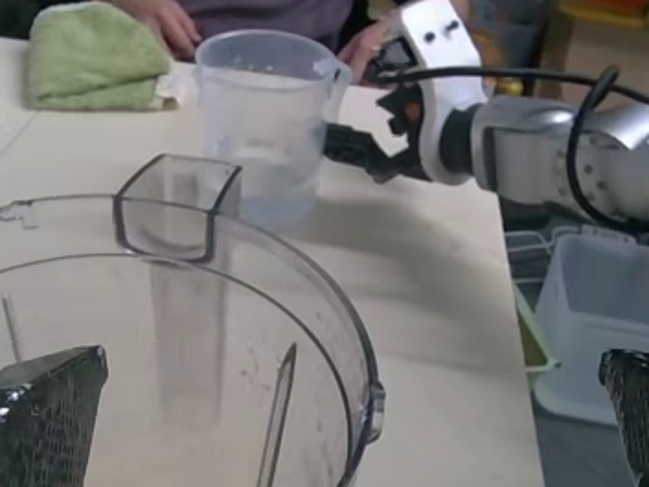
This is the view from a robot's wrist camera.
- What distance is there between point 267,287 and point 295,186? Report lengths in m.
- That's roughly 0.299 m.
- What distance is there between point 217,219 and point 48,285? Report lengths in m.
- That's roughly 0.056 m.
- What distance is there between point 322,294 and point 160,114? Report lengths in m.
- That's roughly 0.484 m.
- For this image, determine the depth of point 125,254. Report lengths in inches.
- 8.5 in or so.
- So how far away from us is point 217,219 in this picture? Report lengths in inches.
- Its depth is about 8.2 in.
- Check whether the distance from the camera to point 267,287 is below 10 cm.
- nope
